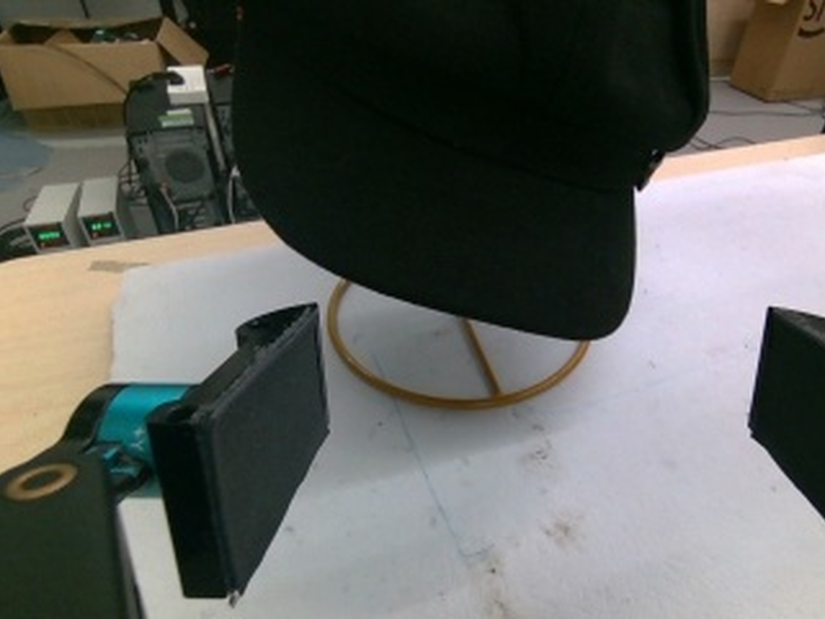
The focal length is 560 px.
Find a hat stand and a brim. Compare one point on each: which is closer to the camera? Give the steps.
Hat stand: at (501, 398), depth ≈ 29.1 cm
Brim: at (493, 243), depth ≈ 18.2 cm
Compare the depths: 18.2 < 29.1
Closer: brim
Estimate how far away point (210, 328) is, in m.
0.325
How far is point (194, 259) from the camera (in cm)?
37.7
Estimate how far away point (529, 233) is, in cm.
18.7
